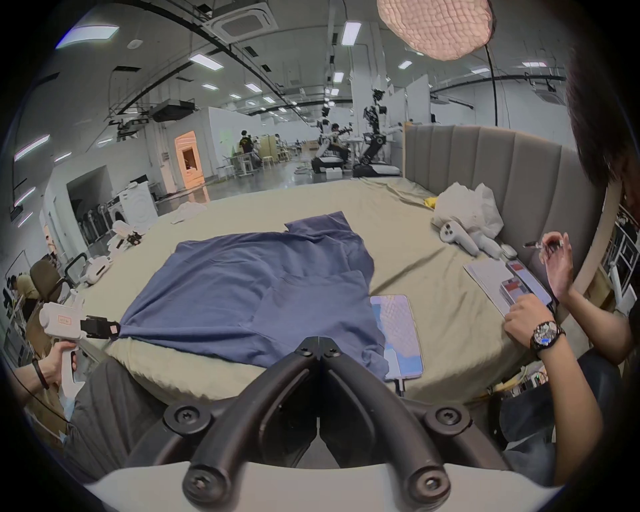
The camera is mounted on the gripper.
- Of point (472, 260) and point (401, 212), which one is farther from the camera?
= point (401, 212)
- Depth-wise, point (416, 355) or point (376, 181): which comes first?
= point (416, 355)
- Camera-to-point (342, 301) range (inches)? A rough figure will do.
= 12
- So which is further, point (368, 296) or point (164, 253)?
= point (164, 253)
